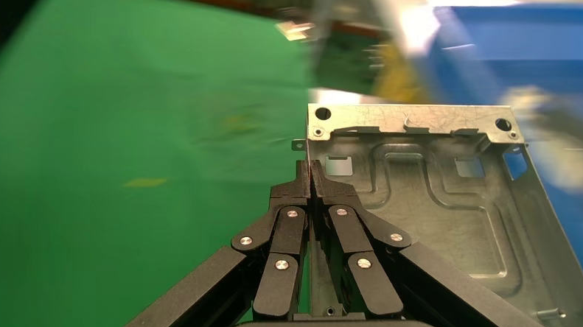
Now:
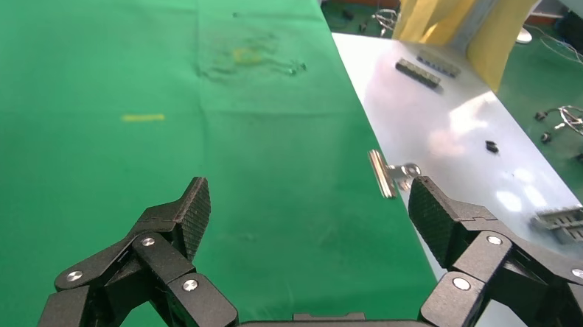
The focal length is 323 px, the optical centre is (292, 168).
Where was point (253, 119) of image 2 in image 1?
[237, 187]
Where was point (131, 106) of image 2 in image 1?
[136, 172]
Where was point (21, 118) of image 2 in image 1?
[45, 181]
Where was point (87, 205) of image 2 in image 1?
[95, 263]
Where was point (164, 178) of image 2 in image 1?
[159, 241]
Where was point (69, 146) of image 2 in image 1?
[83, 208]
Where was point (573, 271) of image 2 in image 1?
on the gripper
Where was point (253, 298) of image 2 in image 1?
out of view
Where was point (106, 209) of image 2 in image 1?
[110, 267]
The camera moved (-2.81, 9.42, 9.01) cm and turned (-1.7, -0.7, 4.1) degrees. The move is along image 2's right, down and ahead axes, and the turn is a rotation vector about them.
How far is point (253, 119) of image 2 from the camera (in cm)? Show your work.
Same point in image 1: (237, 187)
Lens distortion: small
With the camera's turn undone = (237, 187) rotated by (1.7, 0.7, -4.1) degrees = (242, 181)
Shift in y = 181 - 119 = 62 px
Pixels from centre = 181 - 168 = 13 px
Depth = (focal length · move down - pixels from centre · move ahead) / shift = (323 · 9.42 - 13 · 9.01) / 62 = (3042.66 - 117.13) / 62 = 2925.53 / 62 = 47.2 cm
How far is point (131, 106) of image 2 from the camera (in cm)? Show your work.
Same point in image 1: (136, 172)
Lens distortion: small
With the camera's turn undone = (136, 172) rotated by (1.7, 0.7, -4.1) degrees = (141, 173)
Shift in y = 173 - 106 = 67 px
Pixels from centre = 173 - 168 = 5 px
Depth = (focal length · move down - pixels from centre · move ahead) / shift = (323 · 9.42 - 5 · 9.01) / 67 = (3042.66 - 45.05) / 67 = 2997.61 / 67 = 44.7 cm
